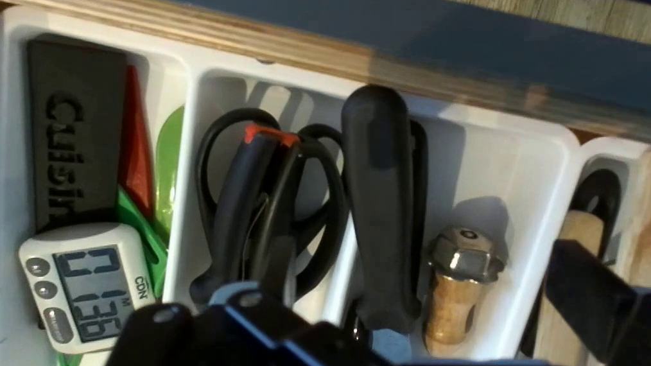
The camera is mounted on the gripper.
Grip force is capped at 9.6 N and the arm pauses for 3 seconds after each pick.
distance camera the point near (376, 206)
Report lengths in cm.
Depth: 21.4 cm.
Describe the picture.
A view down into a drawer with white compartments holding a digital timer, black-handled tools, scissors-like loops, colourful flat items and a wood-and-metal stopper.
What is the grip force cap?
9.6 N
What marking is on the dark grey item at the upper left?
It has large dark lettering running along it that looks like part of the word "Cuisinart".
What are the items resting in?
A white divided tray in a drawer
